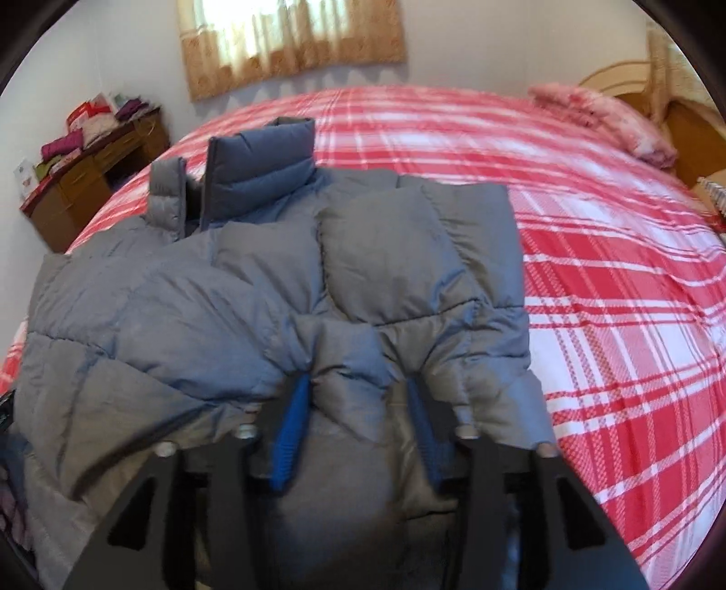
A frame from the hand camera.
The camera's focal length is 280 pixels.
What's the depth of the point at x=256, y=98 in this frame? Answer in inches.
approximately 53.5 inches
How far is the point at x=507, y=312 from me, looking through this camera? Answer in inches.
approximately 5.1 inches
Tell me the distance between the camera and the point at x=323, y=444. Answer in inches.
approximately 3.8 inches
Can you tell how far the point at x=562, y=371 is from the camera? Answer in inches.
approximately 4.8 inches
